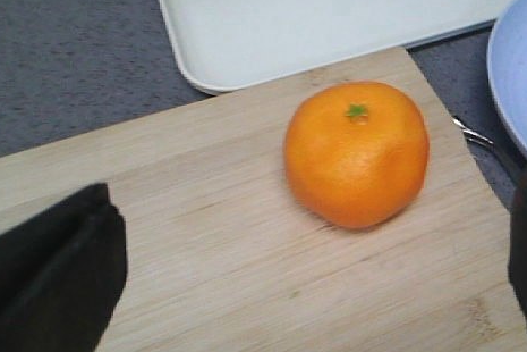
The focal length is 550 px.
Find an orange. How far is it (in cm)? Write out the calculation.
Position in the image: (356, 140)
Edge pixels: (284, 162), (429, 146)
Span in pixels = √((429 - 284)² + (162 - 146)²) = 146 px
Actual span ≈ 7.0 cm
Distance = focal length × actual span / span in pixels = 550 × 7.0 / 146 = 26.4 cm
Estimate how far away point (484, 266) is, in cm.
27.5
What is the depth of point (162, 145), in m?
0.314
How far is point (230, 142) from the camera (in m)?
0.317
